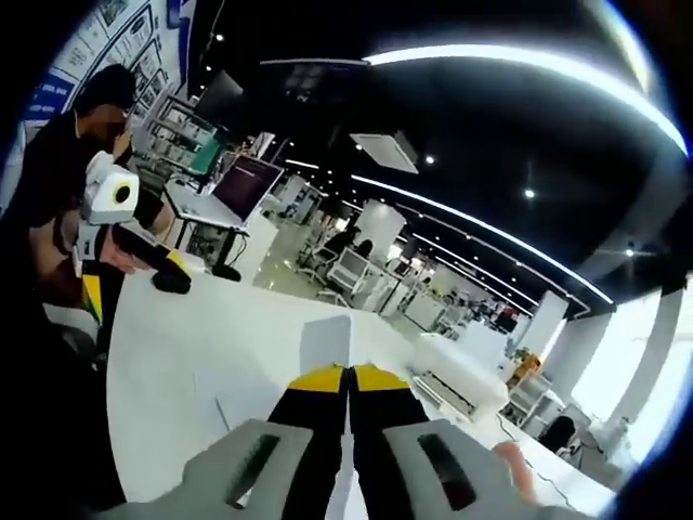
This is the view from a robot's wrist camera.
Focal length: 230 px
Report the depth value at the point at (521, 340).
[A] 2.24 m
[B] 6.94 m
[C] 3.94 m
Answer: C
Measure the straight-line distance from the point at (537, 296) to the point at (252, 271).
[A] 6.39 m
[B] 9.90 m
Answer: A
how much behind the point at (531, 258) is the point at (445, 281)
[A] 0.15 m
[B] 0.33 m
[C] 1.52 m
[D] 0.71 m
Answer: C
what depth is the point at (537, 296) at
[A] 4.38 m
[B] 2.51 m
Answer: A
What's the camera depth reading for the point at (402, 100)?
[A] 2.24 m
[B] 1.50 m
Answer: A
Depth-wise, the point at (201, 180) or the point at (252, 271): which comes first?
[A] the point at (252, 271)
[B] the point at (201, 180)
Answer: B
